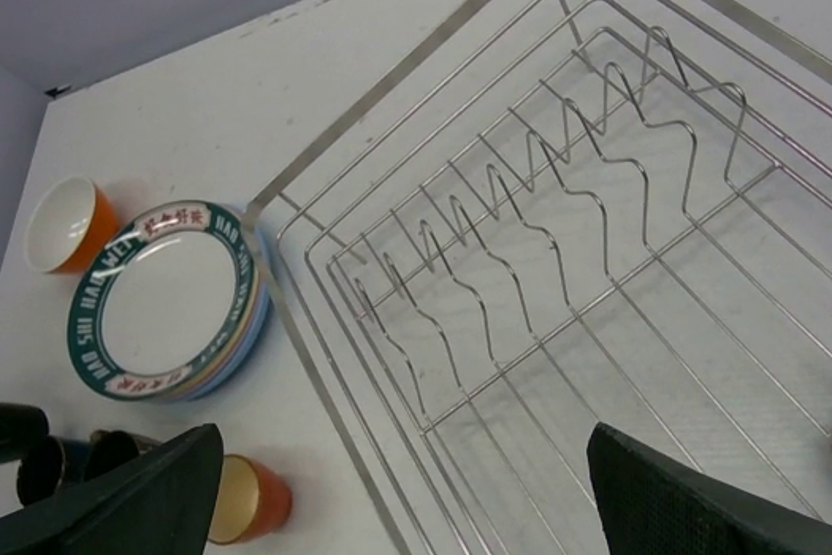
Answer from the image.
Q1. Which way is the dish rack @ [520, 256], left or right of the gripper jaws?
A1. Right.

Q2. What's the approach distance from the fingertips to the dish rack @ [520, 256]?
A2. 10.0 inches.

